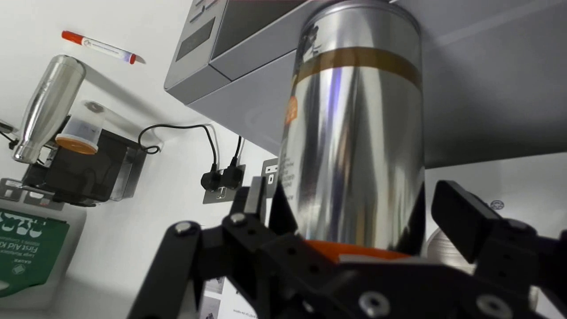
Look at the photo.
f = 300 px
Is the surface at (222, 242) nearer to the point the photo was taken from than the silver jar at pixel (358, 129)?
Yes
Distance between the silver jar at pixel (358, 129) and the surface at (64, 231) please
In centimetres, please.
Estimated: 164.4 centimetres.
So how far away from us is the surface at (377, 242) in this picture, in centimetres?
The camera is 12.0 centimetres from the surface at (377, 242).
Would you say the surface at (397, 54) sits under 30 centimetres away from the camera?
Yes
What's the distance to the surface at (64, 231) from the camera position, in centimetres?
138.4 centimetres or so.
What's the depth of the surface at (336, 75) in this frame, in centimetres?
The surface at (336, 75) sits about 15.0 centimetres away.
